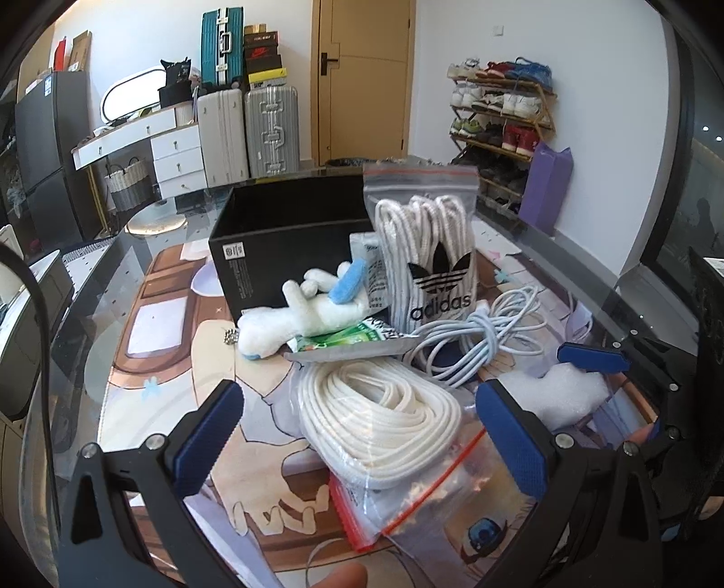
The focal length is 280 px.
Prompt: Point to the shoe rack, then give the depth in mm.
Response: [502, 118], 1179 mm

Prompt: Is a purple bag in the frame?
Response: yes

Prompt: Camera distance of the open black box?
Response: 160 mm

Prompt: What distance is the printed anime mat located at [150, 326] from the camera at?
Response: 187 mm

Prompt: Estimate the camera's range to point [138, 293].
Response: 219 mm

